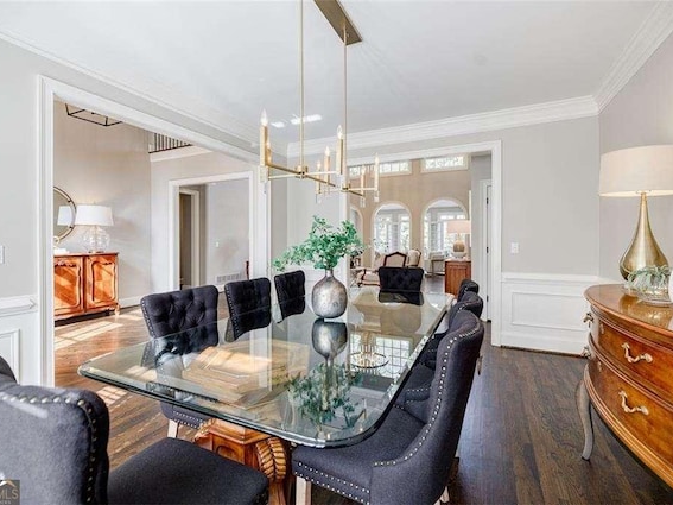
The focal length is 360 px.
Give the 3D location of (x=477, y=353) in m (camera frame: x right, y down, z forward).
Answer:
(0.45, 0.32, 1.18)

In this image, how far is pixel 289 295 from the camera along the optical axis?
130 inches

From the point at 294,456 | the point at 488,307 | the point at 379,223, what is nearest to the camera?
the point at 294,456

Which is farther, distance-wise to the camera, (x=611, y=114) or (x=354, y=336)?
(x=611, y=114)

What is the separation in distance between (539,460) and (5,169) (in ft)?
11.8

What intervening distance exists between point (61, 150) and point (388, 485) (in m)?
6.06

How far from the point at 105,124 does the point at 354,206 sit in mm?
8599

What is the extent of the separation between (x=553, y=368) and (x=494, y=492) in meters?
2.07

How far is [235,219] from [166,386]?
22.9 ft

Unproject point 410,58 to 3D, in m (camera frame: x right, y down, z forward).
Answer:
(0.56, -1.49, 2.80)

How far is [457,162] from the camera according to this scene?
11920 millimetres

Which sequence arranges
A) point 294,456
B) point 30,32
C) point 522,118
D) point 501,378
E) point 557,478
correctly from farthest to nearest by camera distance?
point 522,118 > point 501,378 > point 30,32 > point 557,478 > point 294,456

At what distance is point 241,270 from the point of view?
8.32m

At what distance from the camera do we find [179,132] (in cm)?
344

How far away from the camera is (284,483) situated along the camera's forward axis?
1.35 metres

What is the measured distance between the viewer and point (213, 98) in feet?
11.5

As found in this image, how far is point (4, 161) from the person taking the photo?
2.18m

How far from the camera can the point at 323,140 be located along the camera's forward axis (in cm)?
491

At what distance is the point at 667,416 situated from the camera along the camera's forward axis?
41.6 inches

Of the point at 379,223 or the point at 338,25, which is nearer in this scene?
the point at 338,25

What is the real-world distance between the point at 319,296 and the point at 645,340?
1.62 m

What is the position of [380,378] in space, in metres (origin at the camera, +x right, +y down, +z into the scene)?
(0.17, 0.51, 1.46)

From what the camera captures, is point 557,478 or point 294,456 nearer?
point 294,456
